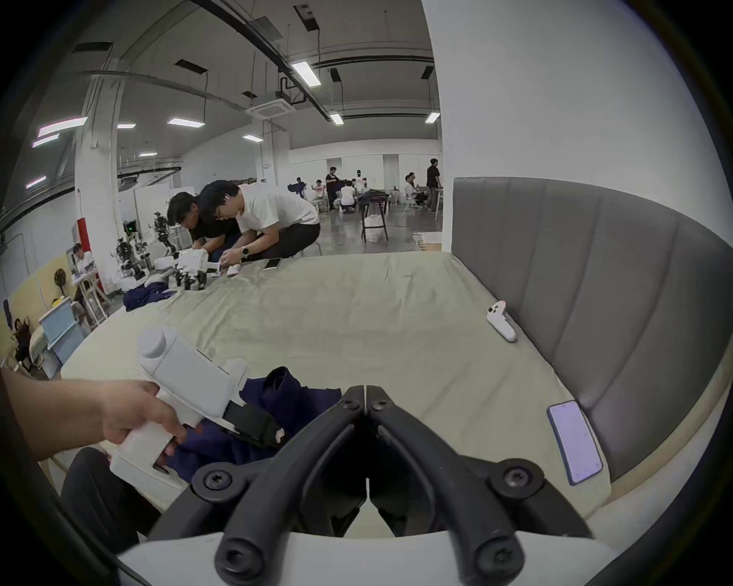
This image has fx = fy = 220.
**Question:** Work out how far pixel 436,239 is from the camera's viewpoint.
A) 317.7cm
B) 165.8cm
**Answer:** A) 317.7cm

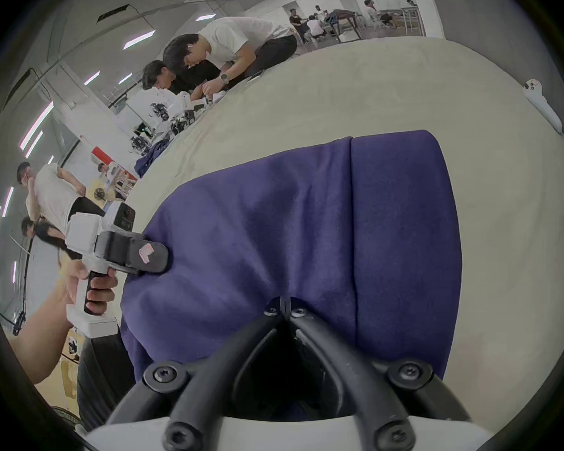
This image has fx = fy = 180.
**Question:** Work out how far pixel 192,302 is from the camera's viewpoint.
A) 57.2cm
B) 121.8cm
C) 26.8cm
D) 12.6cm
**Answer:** D) 12.6cm

